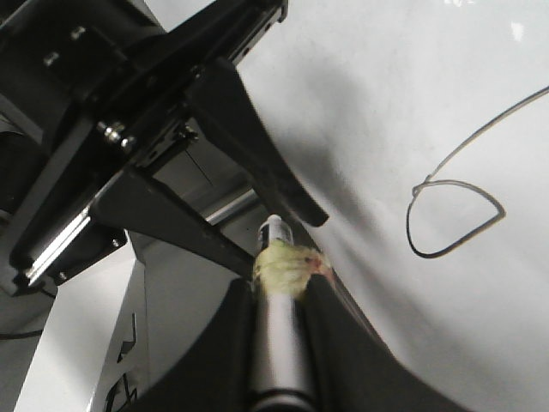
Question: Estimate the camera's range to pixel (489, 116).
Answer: That's 19.1 cm.

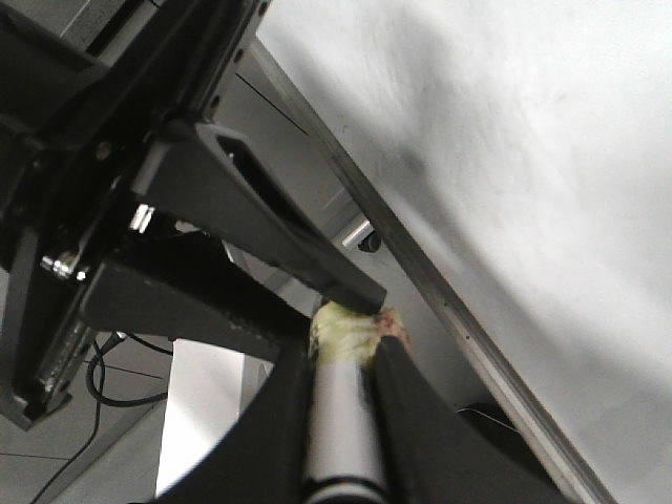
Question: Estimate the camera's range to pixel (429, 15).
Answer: That's 20.7 cm.

